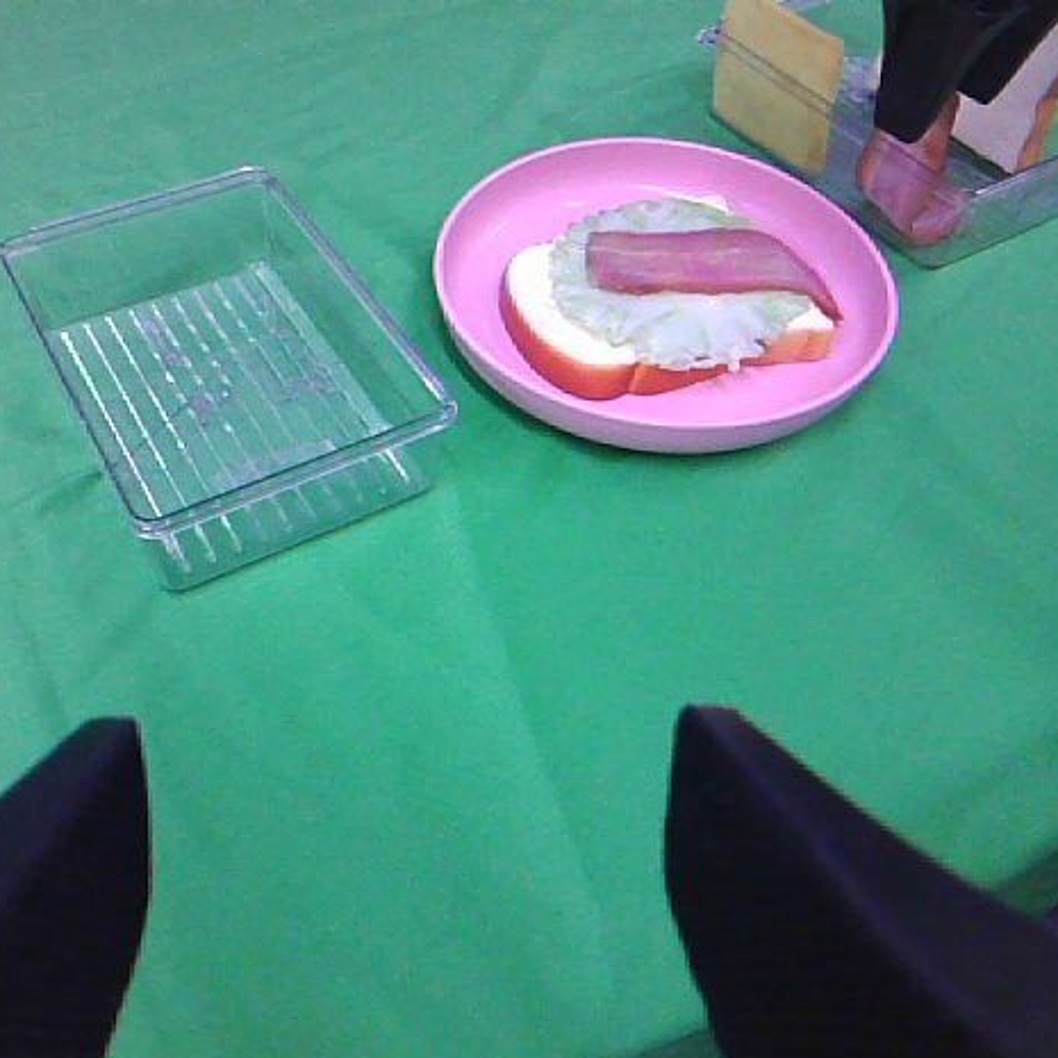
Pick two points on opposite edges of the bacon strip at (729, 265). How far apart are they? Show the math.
Actual size ~ 10.9 cm
Opposite edges: (587, 248), (817, 276)
Size in the image = sqrt((817 - 587)**2 + (276 - 248)**2) = 232 px
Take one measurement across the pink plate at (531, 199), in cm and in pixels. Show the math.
Actual size ~ 20.7 cm
Opposite edges: (440, 295), (895, 295)
Size in the image = 895 - 440 = 455 px
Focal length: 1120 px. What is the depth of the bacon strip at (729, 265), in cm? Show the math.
Depth = focal length * actual size / size in the image = 1120 * 10.9 / 232 = 52.6 cm
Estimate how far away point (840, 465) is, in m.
0.486
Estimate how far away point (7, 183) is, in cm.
61.7
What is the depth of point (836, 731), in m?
0.404
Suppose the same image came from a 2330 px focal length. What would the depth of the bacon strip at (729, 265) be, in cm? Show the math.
Depth = focal length * actual size / size in the image = 2330 * 10.9 / 232 = 109.5 cm
